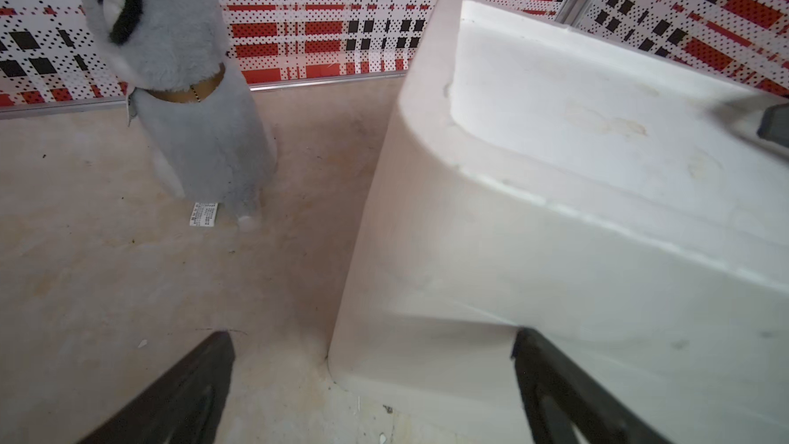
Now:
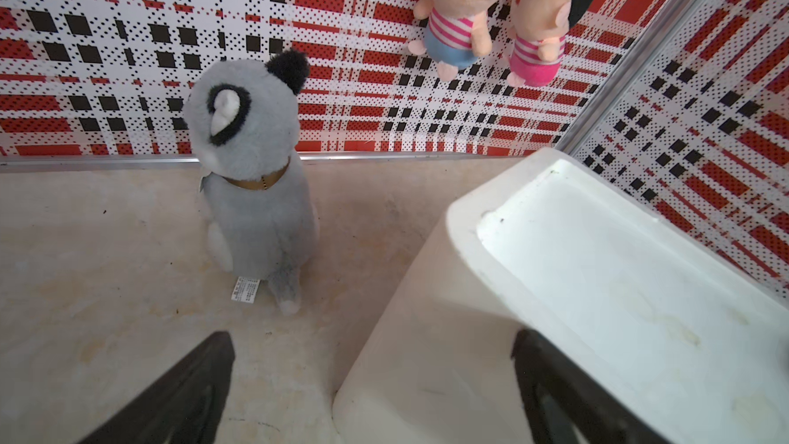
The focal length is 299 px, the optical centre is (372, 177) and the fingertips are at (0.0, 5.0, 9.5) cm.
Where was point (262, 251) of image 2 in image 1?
[210, 170]
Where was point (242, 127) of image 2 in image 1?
[142, 17]
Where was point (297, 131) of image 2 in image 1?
[223, 32]
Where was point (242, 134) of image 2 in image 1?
[144, 27]
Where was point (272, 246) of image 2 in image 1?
[219, 164]
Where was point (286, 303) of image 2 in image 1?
[243, 218]
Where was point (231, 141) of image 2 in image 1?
[134, 37]
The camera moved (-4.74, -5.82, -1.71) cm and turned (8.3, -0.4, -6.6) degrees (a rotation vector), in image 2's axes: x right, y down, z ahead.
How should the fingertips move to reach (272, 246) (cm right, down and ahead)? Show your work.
Same point in image 1: (219, 164)
Lens distortion: small, but non-square pixels can throw off triangulation
Depth by eye ~ 33.1 cm
Right of the camera ~ -11.2 cm
Down from the camera ~ 7.2 cm
From the fingertips = (right, down, depth) - fingertips = (-11.2, 7.2, 33.1) - (0.0, 5.0, 9.5) = (-11.2, 2.2, 23.6) cm
Between the fingers? no
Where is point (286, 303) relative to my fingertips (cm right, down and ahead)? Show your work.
Same point in image 1: (243, 218)
Lens distortion: small, but non-square pixels can throw off triangulation
Depth by eye ~ 32.4 cm
Right of the camera ~ -9.4 cm
Down from the camera ~ 12.8 cm
From the fingertips = (right, down, depth) - fingertips = (-9.4, 12.8, 32.4) - (0.0, 5.0, 9.5) = (-9.4, 7.8, 22.9) cm
Between the fingers? no
